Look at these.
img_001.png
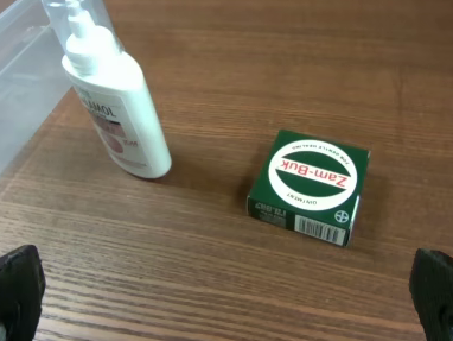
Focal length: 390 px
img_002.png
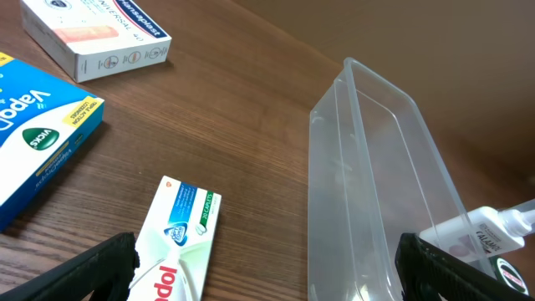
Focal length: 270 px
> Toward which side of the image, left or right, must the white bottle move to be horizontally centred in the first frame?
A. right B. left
A
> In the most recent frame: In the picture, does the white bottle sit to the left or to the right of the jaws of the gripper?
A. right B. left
A
